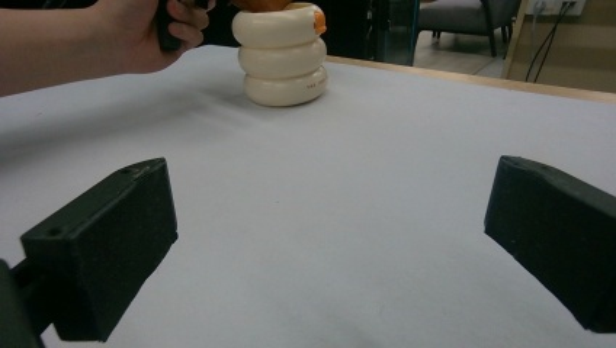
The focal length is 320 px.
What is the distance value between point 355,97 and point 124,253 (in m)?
0.34

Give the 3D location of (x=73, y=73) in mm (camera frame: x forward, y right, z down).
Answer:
(307, -229, -99)

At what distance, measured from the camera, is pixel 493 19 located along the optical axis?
278.4 centimetres

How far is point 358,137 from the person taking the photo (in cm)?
29.4

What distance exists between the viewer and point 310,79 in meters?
0.35

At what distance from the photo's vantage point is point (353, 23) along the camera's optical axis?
4.963 feet

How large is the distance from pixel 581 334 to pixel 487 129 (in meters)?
0.19

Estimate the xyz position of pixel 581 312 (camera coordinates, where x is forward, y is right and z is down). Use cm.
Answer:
(6.6, 5.8, 2.9)

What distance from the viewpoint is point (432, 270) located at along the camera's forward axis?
16.5cm

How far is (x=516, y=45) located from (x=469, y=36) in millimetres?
2725

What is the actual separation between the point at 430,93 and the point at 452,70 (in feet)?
8.73

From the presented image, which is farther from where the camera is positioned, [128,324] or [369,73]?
[369,73]

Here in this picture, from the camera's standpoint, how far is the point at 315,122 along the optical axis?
1.072ft

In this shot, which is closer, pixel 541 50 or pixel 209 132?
pixel 209 132

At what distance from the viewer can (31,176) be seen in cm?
27.7

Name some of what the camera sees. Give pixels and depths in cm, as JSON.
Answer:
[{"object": "cup", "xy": [284, 61], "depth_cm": 33.3}]

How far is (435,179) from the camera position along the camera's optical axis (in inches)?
9.10
